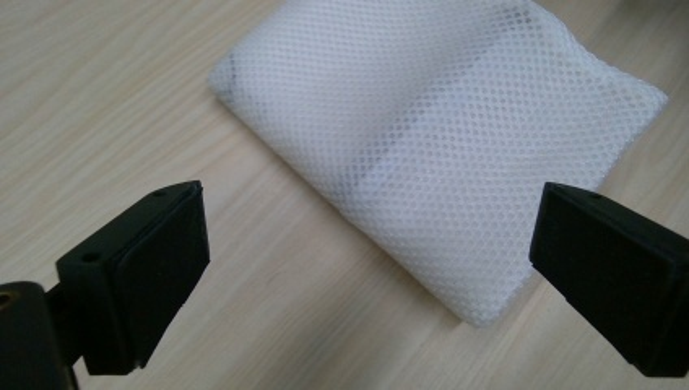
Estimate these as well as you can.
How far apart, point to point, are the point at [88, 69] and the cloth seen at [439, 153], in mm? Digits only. 217
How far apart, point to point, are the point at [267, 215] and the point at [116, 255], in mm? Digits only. 126
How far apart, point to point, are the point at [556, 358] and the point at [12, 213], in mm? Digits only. 281
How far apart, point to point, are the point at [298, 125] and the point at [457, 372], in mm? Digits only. 145
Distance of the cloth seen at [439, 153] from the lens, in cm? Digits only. 18.6
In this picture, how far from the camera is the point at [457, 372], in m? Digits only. 0.162
